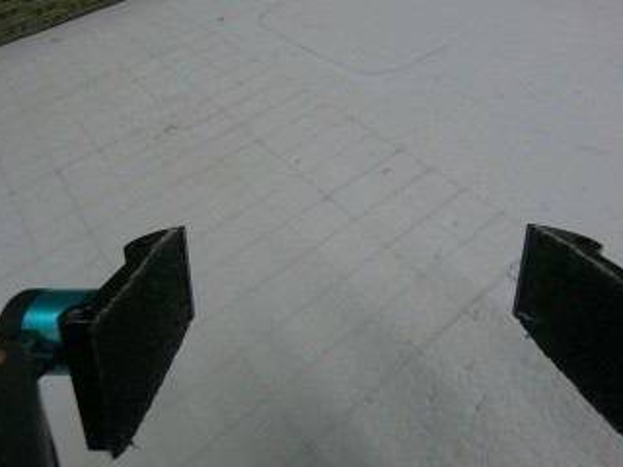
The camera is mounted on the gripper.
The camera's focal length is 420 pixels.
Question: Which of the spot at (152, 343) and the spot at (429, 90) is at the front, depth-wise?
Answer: the spot at (152, 343)

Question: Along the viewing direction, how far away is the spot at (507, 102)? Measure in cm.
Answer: 22.7 centimeters

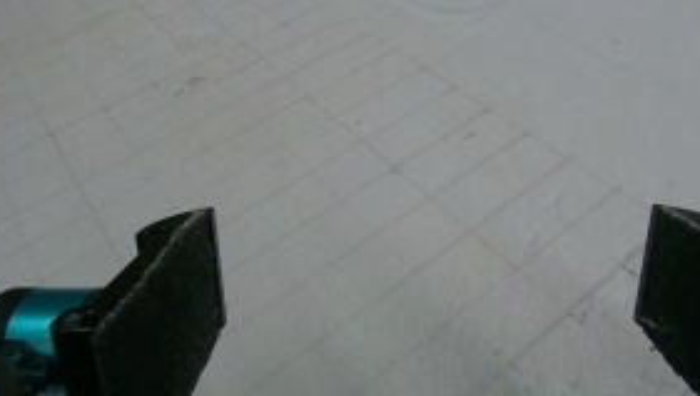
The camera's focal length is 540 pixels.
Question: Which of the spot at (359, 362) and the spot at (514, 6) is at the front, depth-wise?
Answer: the spot at (359, 362)

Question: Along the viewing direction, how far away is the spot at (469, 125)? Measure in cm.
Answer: 20.6 centimeters

